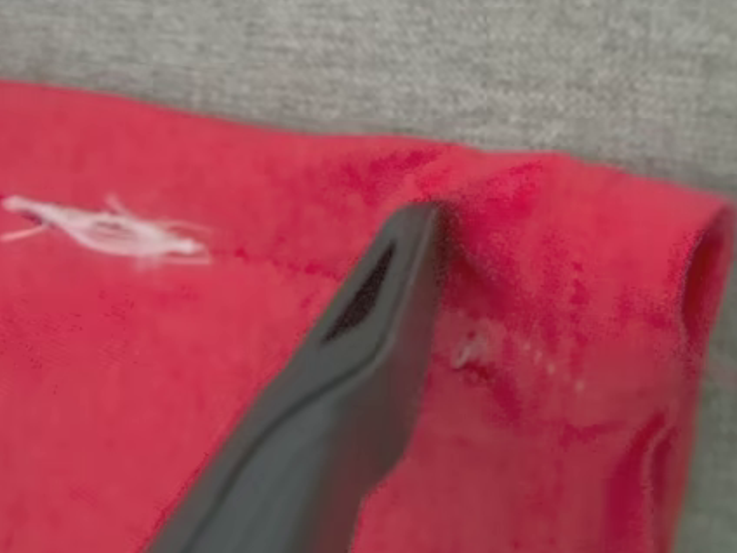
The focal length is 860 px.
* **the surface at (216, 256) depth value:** 0.114 m
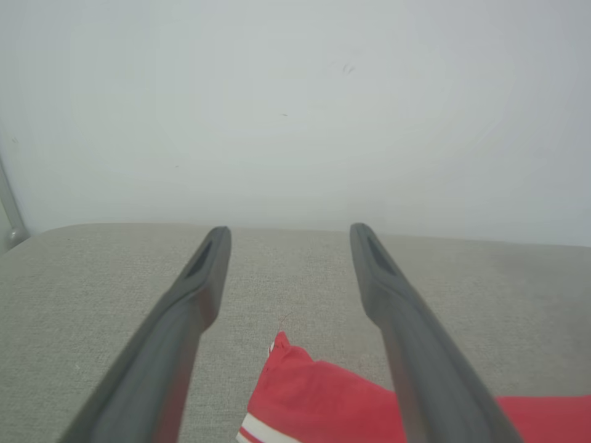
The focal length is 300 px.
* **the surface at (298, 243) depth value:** 0.467 m
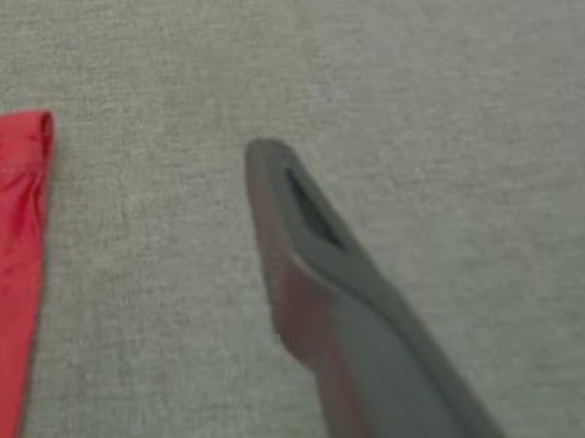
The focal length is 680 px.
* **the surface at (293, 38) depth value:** 0.235 m
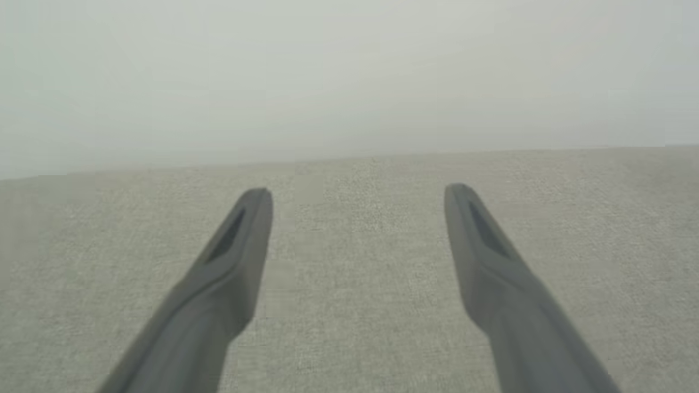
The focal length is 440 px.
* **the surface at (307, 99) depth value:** 0.557 m
